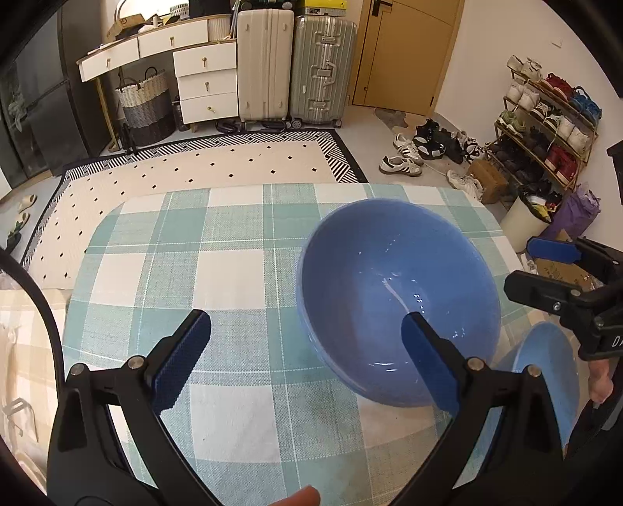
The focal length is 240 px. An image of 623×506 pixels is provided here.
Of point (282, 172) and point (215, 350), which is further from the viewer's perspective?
point (282, 172)

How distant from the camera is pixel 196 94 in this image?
3.982 ft

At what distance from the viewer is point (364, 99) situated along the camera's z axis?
208.1 centimetres

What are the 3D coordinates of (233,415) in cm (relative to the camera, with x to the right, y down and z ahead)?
(-6.7, 15.6, 17.0)

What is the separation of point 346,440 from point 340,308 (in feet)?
0.45

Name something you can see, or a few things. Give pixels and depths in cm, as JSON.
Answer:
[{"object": "big blue bowl", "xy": [397, 300], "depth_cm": 24.4}]

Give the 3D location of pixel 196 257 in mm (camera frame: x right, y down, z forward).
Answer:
(-135, 15, 270)

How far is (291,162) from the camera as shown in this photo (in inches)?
52.38

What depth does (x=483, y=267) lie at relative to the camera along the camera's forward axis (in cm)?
19.2

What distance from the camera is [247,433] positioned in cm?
16.1

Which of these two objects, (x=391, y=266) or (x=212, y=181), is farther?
(x=212, y=181)

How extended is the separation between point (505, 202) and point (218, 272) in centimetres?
207.3

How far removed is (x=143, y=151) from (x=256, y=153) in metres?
0.89

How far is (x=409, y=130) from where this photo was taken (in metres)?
1.93

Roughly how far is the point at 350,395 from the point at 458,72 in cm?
293.9

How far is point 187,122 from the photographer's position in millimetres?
1358

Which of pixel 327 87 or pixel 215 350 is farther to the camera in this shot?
pixel 327 87

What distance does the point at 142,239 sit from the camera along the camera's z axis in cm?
27.6
